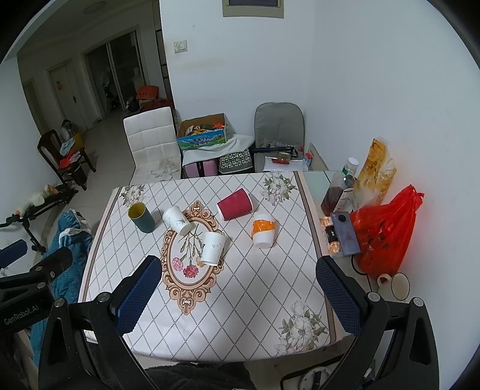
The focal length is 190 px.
### To bring the red cup near (237, 205) into the middle of the view after focusing on the dark teal cup near (139, 214), should I tell the operator to pan right or left?
right

### The gripper is over the white paper cup near (174, 218) and must go to the bottle near (337, 195). Which way across the image should it move, left or right?
right

### Looking from the camera, should the label 'the red cup near (237, 205) is on the left of the dark teal cup near (139, 214)' be rejected?
yes

### If a hook dragged the bottle near (337, 195) horizontally until it lined up with the picture's centre, would it move right or left?
left

